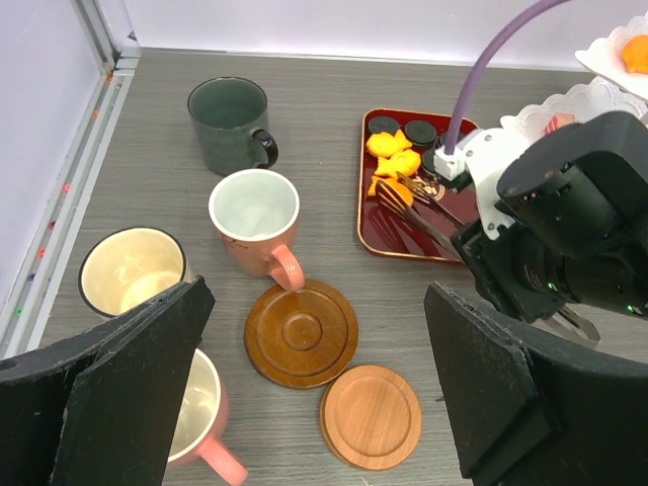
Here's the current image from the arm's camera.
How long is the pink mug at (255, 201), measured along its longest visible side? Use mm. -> 109 mm
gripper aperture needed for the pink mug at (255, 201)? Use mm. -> 66 mm
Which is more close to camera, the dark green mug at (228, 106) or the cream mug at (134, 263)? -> The cream mug
